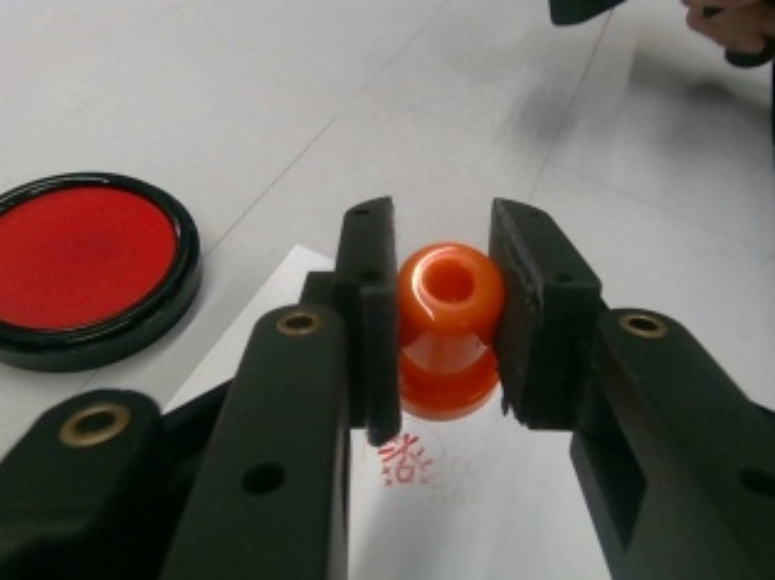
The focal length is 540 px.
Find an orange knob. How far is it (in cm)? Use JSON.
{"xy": [450, 280], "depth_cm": 9.9}
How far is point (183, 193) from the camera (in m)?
0.194
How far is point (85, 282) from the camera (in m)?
0.151
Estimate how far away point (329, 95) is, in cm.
24.7
